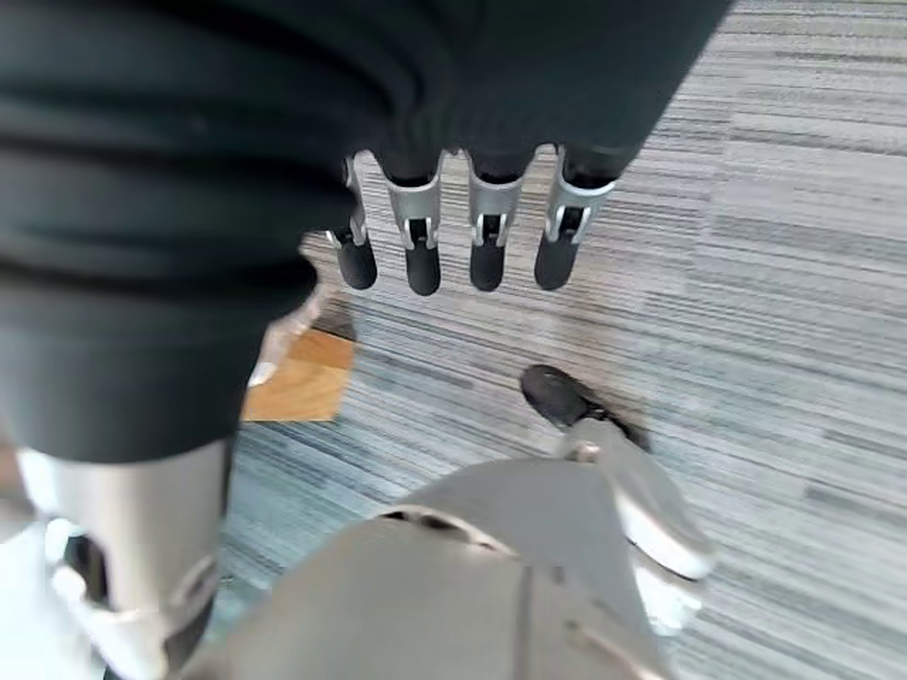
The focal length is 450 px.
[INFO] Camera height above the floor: 0.592 m.
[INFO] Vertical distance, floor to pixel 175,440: 0.531 m.
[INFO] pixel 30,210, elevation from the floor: 0.560 m.
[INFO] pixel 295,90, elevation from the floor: 0.550 m.
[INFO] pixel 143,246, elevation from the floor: 0.555 m.
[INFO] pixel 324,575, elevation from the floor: 0.484 m.
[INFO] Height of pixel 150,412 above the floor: 0.537 m.
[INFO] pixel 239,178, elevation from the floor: 0.550 m.
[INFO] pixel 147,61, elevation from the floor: 0.562 m.
